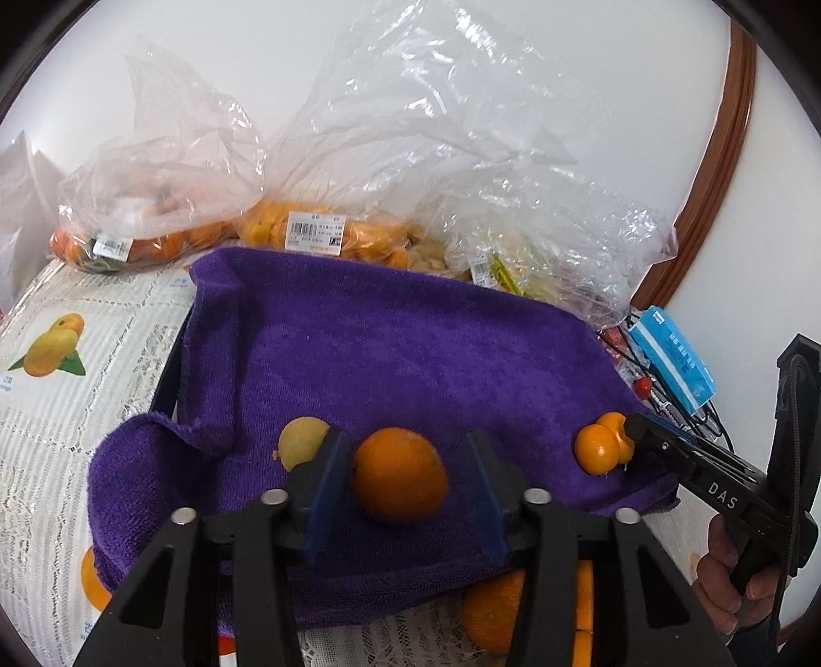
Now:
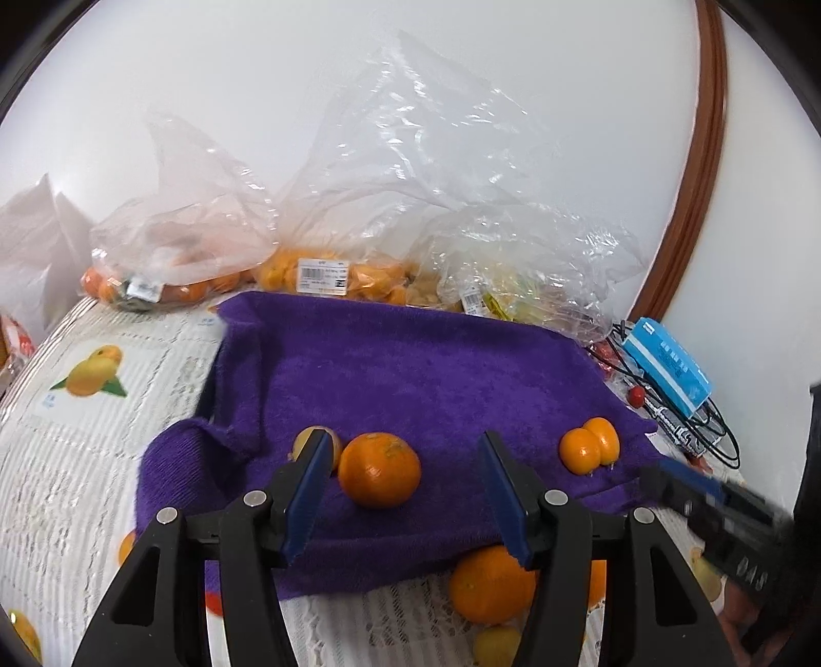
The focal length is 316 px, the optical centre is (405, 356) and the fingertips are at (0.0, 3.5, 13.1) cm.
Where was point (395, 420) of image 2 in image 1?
[398, 406]
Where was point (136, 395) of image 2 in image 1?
[95, 373]
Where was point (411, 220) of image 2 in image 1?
[418, 177]
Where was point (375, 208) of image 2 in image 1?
[382, 157]
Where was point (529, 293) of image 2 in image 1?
[544, 267]
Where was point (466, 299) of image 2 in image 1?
[475, 268]
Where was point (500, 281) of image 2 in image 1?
[514, 252]
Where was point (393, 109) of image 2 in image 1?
[419, 43]
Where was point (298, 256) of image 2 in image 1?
[288, 209]
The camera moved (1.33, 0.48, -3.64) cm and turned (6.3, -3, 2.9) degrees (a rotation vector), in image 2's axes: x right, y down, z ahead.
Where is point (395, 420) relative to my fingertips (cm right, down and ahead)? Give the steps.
Match in image 1: (398, 406)
Lens distortion: small
Without the rotation = (398, 406) rotated by (-6.3, 3, -2.9) degrees = (418, 442)
Shift in x = 418 - 395 = 23 px
Pixels from centre = 418 - 405 = 13 px
Depth = (focal length × move right - pixels from centre × move ahead) / shift = (316 × 1.33 - 13 × (-3.64)) / 23 = (420.28 - (-47.32)) / 23 = 467.6 / 23 = 20.3 cm
Right of the camera = (x - centre x) × depth / focal length = (395 - 405) × 20.3 / 316 = -0.6 cm
Down from the camera = (y - centre y) × depth / focal length = (420 - 356) × 20.3 / 316 = 4.1 cm
Offset = (right, down, depth) - fingertips = (-0.6, 4.1, 20.3) - (0.0, 3.5, 13.1) = (-0.6, 0.6, 7.2) cm
Would the fingertips close on that exact spot? no
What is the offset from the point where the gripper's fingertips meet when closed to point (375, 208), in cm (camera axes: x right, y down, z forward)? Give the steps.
Match in image 1: (382, 157)
Lens distortion: too large to triangulate
Depth by eye ≈ 26.0 cm
Right of the camera ≈ -2.7 cm
Down from the camera ≈ -13.3 cm
Offset = (right, down, depth) - fingertips = (-2.7, -13.3, 26.0) - (0.0, 3.5, 13.1) = (-2.7, -16.8, 12.9) cm
Would the fingertips close on that exact spot? no
